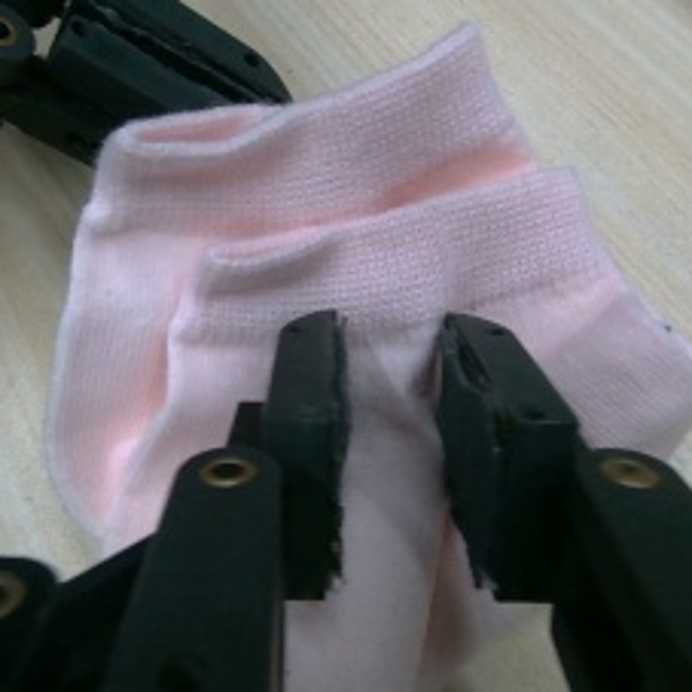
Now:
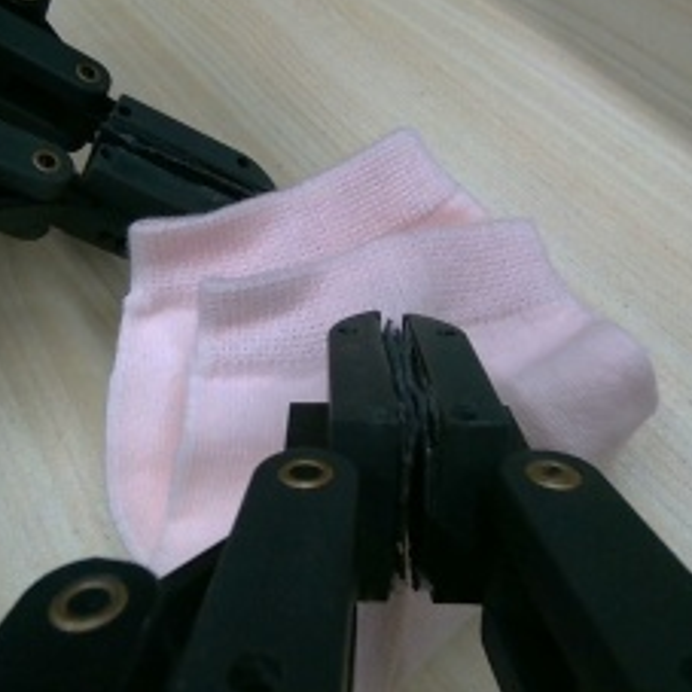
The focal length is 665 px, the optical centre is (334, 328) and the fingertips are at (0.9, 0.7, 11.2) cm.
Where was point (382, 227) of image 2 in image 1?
[418, 161]
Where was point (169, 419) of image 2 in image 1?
[140, 372]
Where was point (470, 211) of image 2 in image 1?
[521, 151]
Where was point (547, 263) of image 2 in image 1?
[594, 225]
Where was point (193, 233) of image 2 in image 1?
[189, 155]
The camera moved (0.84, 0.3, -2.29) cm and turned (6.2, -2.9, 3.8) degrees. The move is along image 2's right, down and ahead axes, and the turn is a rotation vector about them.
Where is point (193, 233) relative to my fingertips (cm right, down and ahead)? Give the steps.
Same point in image 1: (189, 155)
Lens distortion: small
With the camera's turn undone = (189, 155) rotated by (-6.2, 2.9, -3.8) degrees = (218, 240)
Disparity in x = 218 - 193 = 25 px
Pixels from centre = 218 - 334 = -116 px
Depth = (focal length * move right - pixels from centre * move ahead) / disparity = (665 * 0.84 - (-116) * (-2.29)) / 25 = (558.6 - 265.64) / 25 = 292.96 / 25 = 11.7 cm
Right of the camera = (x - centre x) * depth / focal length = (193 - 334) * 11.7 / 665 = -2.5 cm
Down from the camera = (y - centre y) * depth / focal length = (233 - 328) * 11.7 / 665 = -1.7 cm
Offset = (right, down, depth) - fingertips = (-2.5, -1.7, 11.7) - (0.9, 0.7, 11.2) = (-3.4, -2.4, 0.5) cm
Between the fingers? no
